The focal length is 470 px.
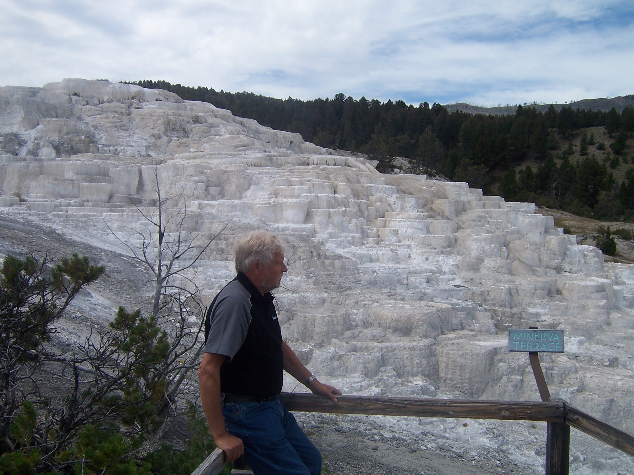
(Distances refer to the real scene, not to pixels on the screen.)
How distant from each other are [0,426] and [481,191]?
15450 millimetres

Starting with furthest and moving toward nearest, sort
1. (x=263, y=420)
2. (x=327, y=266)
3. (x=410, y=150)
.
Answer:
(x=410, y=150), (x=327, y=266), (x=263, y=420)

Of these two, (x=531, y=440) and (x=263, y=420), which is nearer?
(x=263, y=420)

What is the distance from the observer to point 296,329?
832cm

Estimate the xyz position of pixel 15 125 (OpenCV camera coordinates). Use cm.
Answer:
(-1175, -438, 1850)

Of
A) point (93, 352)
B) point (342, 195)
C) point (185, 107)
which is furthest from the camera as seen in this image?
point (185, 107)

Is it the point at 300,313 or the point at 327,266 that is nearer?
the point at 300,313

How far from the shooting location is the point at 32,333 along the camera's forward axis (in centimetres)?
287

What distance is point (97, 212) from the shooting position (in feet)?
38.5

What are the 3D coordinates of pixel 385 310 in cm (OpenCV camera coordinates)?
(127, 135, 883)

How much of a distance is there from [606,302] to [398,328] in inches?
210

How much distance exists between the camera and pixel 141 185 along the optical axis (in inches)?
590

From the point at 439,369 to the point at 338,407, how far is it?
6169mm

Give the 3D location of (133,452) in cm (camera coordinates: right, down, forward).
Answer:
(-80, 94, 207)

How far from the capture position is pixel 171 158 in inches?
682

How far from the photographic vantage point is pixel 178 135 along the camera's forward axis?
67.3 feet

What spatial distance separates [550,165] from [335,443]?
104ft

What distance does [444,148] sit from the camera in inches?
1421

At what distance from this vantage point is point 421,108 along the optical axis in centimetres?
4144

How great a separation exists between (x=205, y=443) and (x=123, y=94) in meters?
23.5

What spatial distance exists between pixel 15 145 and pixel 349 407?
19.1m

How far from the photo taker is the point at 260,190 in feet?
44.8

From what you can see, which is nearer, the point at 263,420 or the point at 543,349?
the point at 263,420
